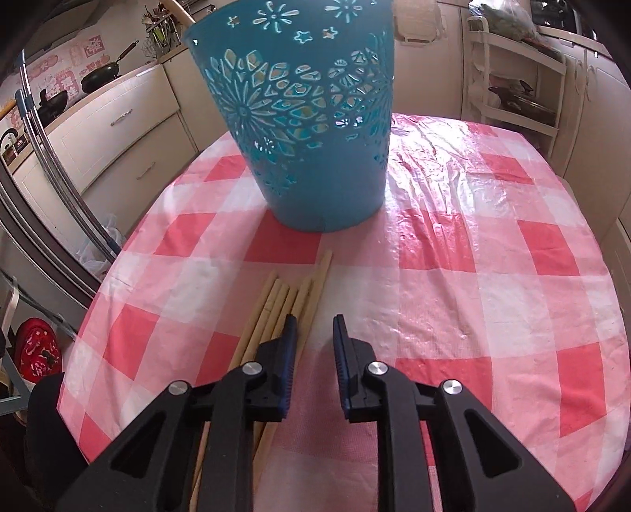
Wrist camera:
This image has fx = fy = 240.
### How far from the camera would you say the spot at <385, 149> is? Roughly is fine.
~143 mm.

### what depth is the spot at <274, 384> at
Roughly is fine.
~75 mm.

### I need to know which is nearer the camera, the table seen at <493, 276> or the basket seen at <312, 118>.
The basket.

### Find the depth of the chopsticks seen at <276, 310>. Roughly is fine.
~141 mm.

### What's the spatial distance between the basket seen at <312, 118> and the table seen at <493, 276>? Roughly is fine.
~143 mm.

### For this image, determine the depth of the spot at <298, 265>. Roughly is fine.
~161 mm.

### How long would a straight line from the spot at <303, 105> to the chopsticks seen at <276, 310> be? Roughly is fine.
~113 mm.

